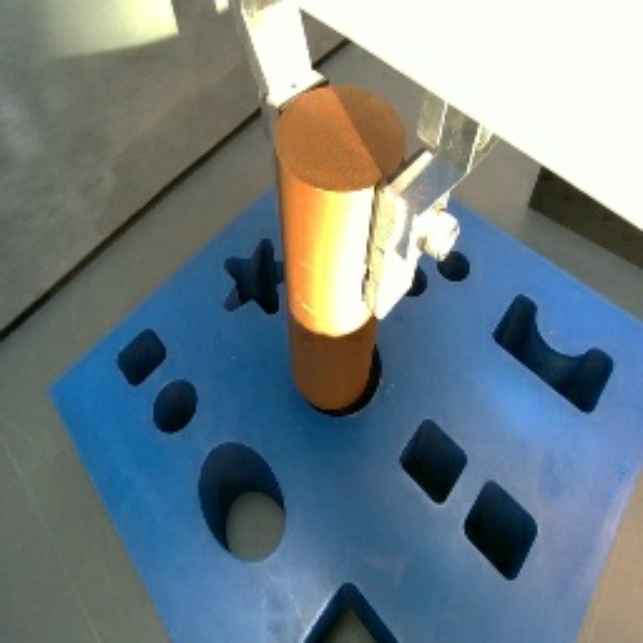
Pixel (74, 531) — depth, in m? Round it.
0.22
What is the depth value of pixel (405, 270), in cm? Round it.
13
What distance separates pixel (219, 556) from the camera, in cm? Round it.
16
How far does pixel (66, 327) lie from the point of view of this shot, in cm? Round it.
29
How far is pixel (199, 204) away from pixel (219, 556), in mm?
243
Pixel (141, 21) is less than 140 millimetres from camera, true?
No.
